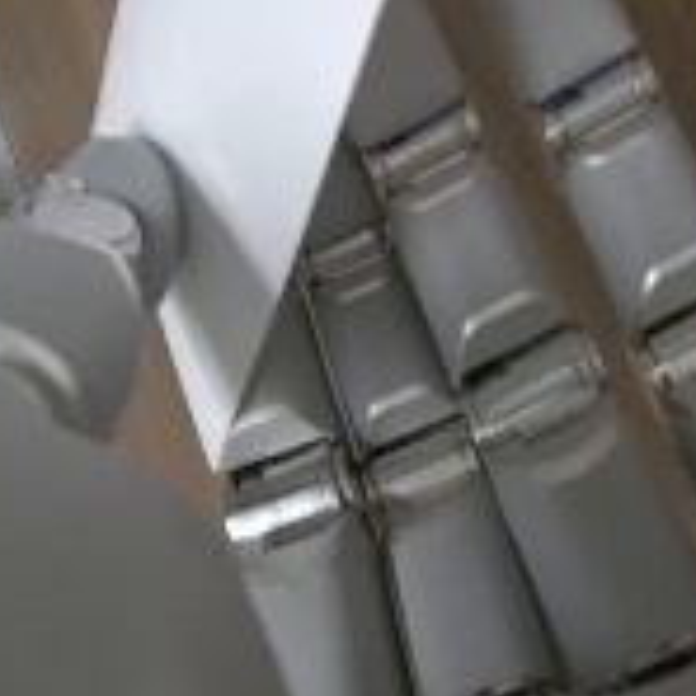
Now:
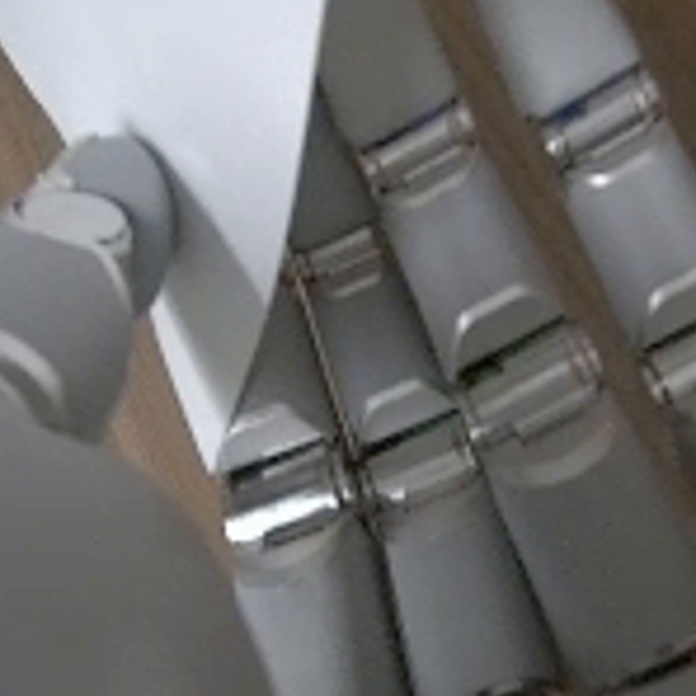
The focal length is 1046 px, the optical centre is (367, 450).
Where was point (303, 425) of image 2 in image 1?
moved
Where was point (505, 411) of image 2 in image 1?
moved
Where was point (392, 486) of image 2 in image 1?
moved
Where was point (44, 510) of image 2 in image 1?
on the gripper
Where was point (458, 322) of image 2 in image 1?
moved
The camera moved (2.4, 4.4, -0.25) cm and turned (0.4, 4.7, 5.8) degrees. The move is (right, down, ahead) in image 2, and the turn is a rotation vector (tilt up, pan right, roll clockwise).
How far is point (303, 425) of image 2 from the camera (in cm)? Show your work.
In image 1: it moved, so can't triangulate
Depth ~ 12.1 cm
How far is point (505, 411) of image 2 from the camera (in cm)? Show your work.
In image 1: it moved, so can't triangulate
Depth ~ 11.4 cm
